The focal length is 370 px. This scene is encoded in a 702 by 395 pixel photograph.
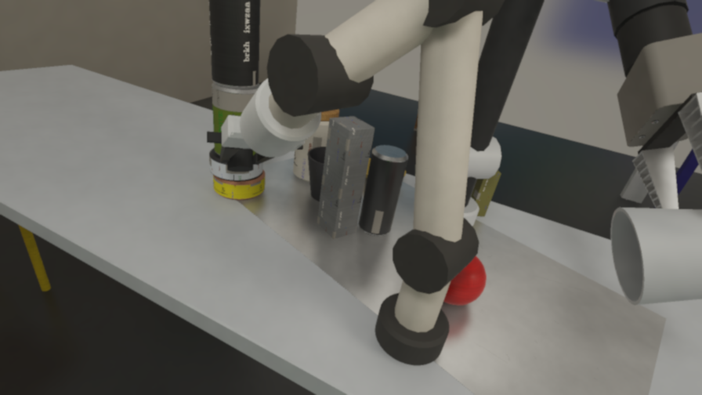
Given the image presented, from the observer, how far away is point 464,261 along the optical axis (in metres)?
0.336

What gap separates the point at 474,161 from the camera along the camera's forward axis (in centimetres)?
56.9

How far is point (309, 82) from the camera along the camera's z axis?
261 millimetres

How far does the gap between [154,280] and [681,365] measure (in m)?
0.628

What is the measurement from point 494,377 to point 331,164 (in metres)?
0.322

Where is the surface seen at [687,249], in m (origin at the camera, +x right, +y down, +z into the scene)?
(0.251, 0.039, 0.274)

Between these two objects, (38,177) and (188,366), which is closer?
(38,177)

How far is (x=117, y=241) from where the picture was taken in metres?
0.478

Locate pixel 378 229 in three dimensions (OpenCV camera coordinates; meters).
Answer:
(0.041, 0.049, 0.563)

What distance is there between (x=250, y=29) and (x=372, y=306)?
0.394m

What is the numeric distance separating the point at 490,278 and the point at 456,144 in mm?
302

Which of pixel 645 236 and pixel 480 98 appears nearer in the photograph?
pixel 645 236

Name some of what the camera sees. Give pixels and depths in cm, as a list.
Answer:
- box [344, 175]: 49.9 cm
- can [382, 190]: 53.0 cm
- cylinder [241, 161]: 52.0 cm

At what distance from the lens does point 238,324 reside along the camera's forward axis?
39.4 centimetres

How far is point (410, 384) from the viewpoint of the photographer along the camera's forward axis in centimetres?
36.2

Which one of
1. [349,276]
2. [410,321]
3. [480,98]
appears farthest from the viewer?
[480,98]

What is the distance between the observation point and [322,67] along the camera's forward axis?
10.04 inches

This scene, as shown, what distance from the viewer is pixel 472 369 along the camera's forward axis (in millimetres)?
387
